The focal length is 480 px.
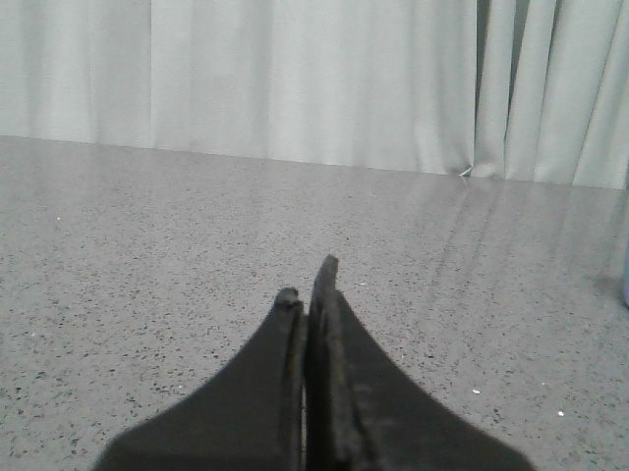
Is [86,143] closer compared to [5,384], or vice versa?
[5,384]

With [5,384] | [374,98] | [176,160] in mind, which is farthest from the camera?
[374,98]

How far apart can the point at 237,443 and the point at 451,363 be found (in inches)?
10.28

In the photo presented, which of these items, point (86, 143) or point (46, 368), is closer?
point (46, 368)

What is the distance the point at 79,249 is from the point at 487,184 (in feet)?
1.953

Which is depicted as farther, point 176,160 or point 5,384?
point 176,160

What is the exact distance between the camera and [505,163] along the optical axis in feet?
2.648

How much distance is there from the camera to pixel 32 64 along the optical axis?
717mm

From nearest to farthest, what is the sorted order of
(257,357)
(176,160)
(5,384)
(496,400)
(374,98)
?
(257,357)
(5,384)
(496,400)
(176,160)
(374,98)

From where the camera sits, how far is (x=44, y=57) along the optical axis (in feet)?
2.344

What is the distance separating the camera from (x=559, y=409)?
0.860 ft

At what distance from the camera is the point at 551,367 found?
0.985ft

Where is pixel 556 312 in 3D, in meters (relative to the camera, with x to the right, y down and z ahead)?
(0.184, 0.075, 0.370)

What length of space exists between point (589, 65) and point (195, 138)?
0.629m

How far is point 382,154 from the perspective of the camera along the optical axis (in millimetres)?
792

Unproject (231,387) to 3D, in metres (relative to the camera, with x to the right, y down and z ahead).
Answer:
(-0.013, 0.026, 0.073)

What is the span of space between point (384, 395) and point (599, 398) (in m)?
0.262

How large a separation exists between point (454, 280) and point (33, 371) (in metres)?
0.308

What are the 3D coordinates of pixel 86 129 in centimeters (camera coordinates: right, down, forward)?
(-35.5, -13.2, 75.5)

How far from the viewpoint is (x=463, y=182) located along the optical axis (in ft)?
2.514

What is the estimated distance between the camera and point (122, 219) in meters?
0.472

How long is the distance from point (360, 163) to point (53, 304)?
55.8 centimetres

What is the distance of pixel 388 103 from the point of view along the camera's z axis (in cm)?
76.3
